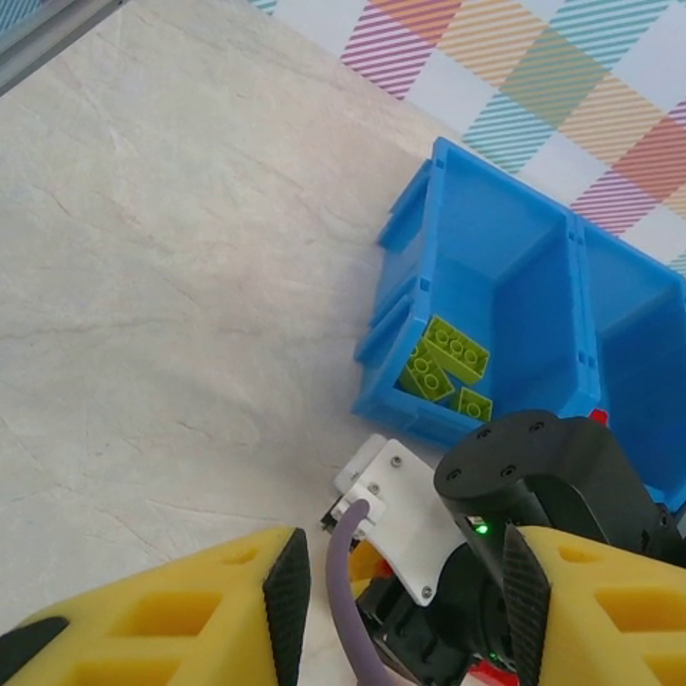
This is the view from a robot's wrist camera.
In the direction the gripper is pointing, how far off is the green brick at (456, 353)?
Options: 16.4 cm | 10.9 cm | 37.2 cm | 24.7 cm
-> 37.2 cm
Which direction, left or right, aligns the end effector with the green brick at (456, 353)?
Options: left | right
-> right
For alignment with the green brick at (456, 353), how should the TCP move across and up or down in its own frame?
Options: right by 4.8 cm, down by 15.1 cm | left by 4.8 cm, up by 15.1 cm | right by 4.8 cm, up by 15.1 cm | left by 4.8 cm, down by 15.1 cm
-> right by 4.8 cm, down by 15.1 cm
